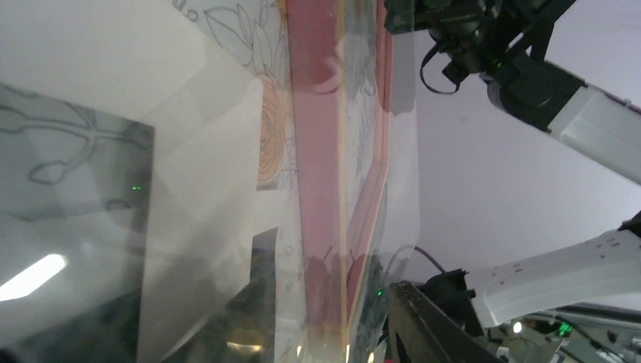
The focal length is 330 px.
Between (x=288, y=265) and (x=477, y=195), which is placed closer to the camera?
(x=288, y=265)

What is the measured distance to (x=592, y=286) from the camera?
37.2 centimetres

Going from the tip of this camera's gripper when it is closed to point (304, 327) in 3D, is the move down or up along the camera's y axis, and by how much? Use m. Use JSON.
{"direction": "down", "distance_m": 0.048}

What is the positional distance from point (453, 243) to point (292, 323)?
2.243 ft

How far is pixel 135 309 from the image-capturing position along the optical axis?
0.208 feet

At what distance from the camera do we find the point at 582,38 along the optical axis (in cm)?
53.4

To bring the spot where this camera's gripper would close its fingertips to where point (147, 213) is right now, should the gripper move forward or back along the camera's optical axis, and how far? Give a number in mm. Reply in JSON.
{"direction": "back", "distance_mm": 30}

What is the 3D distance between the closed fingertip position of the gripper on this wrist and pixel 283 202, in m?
0.06

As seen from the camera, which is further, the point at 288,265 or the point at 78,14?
the point at 288,265

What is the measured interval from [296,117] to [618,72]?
0.66 m

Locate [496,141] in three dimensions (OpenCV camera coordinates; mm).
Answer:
(343, -76, 640)

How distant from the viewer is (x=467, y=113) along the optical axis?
62.9cm

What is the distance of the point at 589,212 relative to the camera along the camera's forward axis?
2.140 feet

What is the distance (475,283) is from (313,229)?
0.36 meters

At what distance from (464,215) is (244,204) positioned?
0.71 meters

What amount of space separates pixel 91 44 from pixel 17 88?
0.044ft

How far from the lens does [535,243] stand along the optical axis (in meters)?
0.71

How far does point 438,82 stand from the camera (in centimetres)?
61.6

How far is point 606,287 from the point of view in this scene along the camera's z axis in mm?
366

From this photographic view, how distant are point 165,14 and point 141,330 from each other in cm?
6.4

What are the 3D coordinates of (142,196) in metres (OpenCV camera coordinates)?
(-0.035, 0.003, 0.064)

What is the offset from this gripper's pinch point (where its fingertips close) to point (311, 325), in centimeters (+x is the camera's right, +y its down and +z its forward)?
(-0.8, 4.9, 9.3)

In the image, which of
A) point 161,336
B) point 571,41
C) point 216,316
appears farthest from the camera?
point 571,41

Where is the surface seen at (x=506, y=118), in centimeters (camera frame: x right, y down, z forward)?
(34.9, -11.8, 61.6)

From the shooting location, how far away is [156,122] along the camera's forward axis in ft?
0.22

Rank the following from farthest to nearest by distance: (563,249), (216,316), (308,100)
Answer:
(563,249) → (308,100) → (216,316)

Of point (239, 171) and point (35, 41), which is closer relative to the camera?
point (35, 41)
